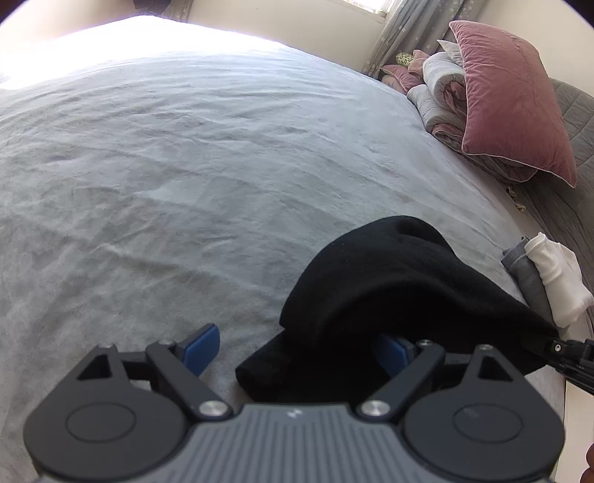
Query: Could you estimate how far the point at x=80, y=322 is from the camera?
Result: Approximately 13.0 cm.
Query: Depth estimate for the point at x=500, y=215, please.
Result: Approximately 52.2 cm.
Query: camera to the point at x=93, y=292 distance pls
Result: Approximately 14.5 cm.
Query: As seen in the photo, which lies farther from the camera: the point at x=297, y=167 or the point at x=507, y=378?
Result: The point at x=297, y=167.
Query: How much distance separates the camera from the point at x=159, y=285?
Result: Approximately 16.8 cm.
